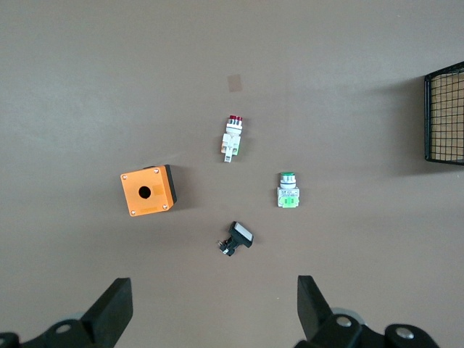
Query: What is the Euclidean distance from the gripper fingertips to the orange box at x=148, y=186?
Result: 35.2 cm
